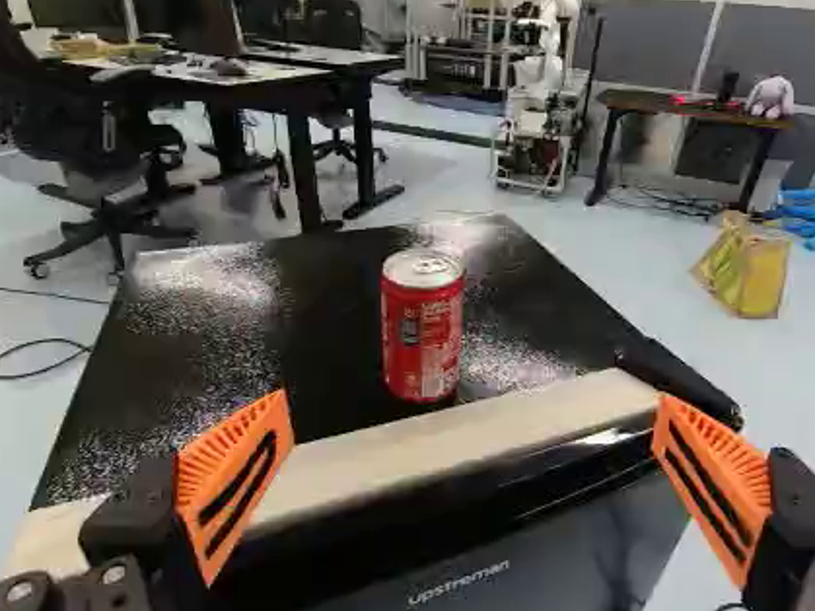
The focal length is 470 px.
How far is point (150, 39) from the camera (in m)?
2.30
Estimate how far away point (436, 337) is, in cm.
31.7
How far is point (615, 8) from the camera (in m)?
3.00
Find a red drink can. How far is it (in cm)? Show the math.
Pixel: (423, 327)
Edges: (382, 324), (461, 324)
Size in pixels = 461 - 382 = 79 px
Actual size ≈ 5.5 cm
Distance from the camera = focal length · actual size / size in pixels = 470 · 5.5 / 79 = 32.7 cm
